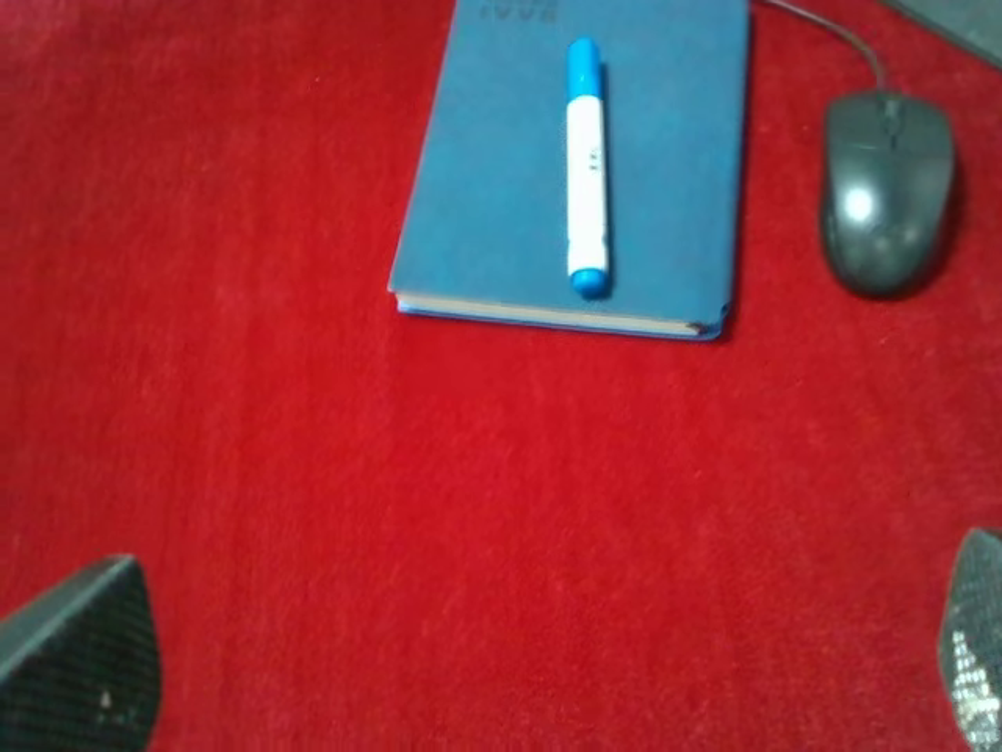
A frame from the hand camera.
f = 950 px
If the image were mirrored left-to-right, which side would the mouse be on relative to the notebook, left or right?

left

Sweeping across the picture rightward, which of the mouse or the notebook gets touched last?

the mouse

